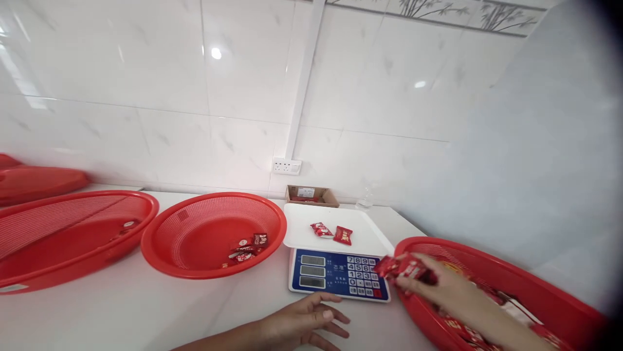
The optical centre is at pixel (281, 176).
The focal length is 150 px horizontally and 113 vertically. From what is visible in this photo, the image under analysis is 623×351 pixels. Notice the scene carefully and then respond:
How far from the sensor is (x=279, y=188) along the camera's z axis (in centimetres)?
73.0

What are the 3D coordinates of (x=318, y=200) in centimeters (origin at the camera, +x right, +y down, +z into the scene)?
(18.0, 15.4, 75.5)

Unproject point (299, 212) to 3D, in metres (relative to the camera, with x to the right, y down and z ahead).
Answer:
(0.058, 0.163, 0.518)

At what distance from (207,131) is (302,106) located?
1.232 ft

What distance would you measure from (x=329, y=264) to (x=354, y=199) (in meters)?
0.445

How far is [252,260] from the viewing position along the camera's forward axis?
31.2 cm

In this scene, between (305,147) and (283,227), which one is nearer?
(283,227)

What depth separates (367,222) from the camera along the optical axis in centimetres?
49.8

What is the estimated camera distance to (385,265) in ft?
0.898

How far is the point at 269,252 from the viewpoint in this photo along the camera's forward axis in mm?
338

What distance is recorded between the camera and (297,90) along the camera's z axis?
0.506 metres

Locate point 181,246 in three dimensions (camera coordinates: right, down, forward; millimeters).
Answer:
(-287, 266, 438)

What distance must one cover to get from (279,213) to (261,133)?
397mm

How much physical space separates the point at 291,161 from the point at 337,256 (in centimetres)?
43.9

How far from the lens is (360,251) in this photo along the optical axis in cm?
40.2

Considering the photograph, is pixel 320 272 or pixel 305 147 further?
pixel 305 147

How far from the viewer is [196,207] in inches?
19.20

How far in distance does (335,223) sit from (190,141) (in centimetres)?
66.7

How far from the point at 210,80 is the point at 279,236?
0.669 meters

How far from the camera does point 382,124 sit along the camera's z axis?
0.577 m
